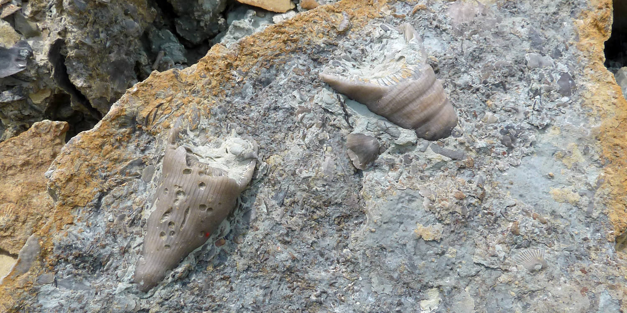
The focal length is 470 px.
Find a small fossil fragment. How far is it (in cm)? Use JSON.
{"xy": [192, 201], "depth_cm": 12.5}
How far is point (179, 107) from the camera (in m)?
0.14
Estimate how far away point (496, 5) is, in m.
0.15
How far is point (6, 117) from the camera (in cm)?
16.4
